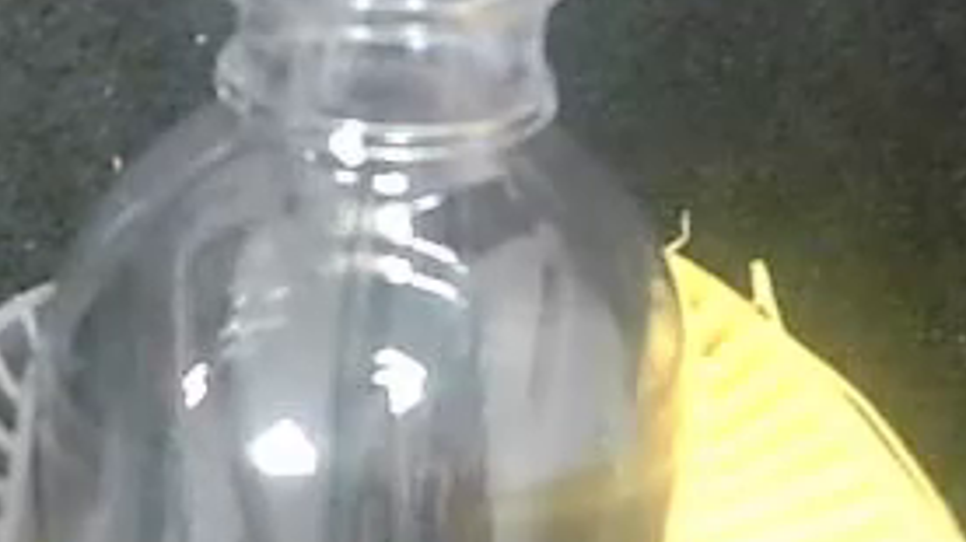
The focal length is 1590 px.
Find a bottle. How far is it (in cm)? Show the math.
Position in the image: (232, 477)
Edge pixels: (43, 402), (666, 402)
Size in pixels = 666 - 43 = 623 px
Actual size ≈ 4.2 cm
Distance = focal length × actual size / size in pixels = 1590 × 4.2 / 623 = 10.7 cm
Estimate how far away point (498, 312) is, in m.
0.106
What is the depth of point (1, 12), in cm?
13.0
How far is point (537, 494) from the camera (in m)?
0.103
